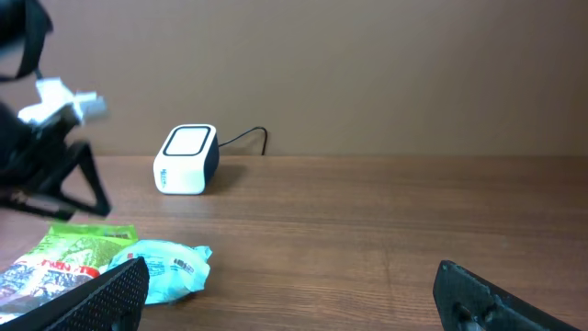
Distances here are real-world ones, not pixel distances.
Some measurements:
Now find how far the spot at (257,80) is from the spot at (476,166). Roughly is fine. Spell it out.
four hundred forty-two millimetres
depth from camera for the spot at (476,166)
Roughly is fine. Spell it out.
five hundred forty-seven millimetres
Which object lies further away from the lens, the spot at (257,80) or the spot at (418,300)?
the spot at (257,80)
